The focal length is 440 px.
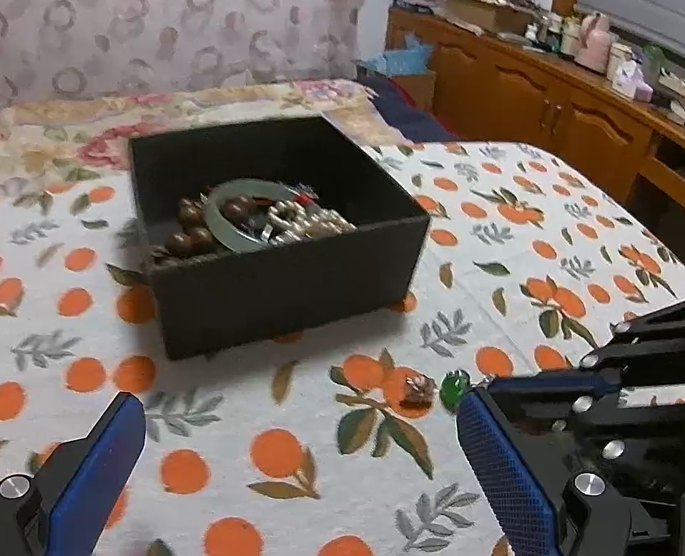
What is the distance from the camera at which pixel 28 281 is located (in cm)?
20.7

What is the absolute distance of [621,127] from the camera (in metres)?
1.130

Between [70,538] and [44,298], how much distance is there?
0.604 feet

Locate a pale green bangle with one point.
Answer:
[219, 224]

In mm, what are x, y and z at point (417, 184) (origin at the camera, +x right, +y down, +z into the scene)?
(60, -74, 344)

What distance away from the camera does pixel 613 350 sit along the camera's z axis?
167 mm

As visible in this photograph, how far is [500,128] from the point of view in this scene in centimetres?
159.7

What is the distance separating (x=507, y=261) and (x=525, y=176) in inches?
6.19

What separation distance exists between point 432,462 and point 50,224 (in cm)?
27.0

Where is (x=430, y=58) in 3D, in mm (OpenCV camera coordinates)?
(427, -1021, 1850)

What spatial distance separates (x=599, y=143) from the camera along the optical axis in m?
1.216

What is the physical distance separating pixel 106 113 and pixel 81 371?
1196 mm

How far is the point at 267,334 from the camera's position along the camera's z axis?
0.204 metres

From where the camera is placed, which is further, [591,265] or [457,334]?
[591,265]

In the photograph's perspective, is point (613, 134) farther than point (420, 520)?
Yes

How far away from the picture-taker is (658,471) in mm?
103

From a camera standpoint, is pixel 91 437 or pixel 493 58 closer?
pixel 91 437

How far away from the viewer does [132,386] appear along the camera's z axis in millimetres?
174

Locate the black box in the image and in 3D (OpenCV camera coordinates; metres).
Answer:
(281, 291), at (-0.026, 0.006, 0.188)
